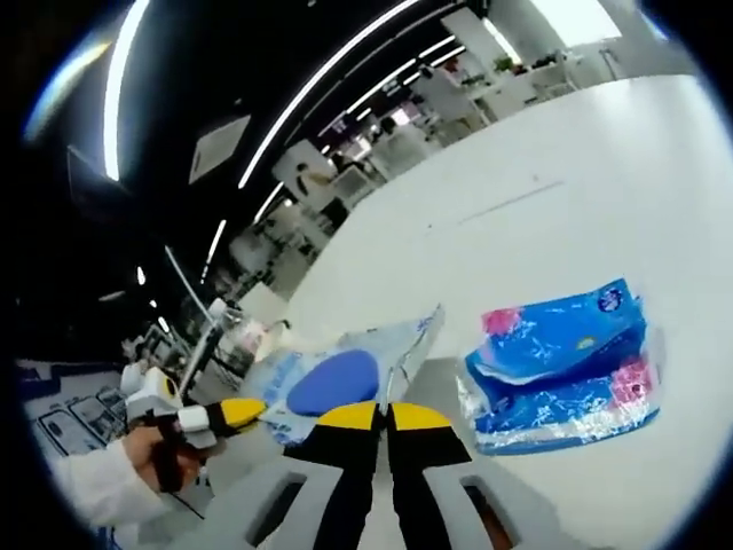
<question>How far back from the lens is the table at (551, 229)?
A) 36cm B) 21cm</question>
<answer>B</answer>
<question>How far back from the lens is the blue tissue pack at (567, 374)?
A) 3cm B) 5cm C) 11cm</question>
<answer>C</answer>
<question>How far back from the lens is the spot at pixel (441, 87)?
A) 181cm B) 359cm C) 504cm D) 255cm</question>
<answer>A</answer>
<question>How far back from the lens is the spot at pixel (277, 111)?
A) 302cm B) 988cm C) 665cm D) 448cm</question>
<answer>A</answer>
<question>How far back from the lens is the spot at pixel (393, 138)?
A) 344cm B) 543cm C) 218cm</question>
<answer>C</answer>
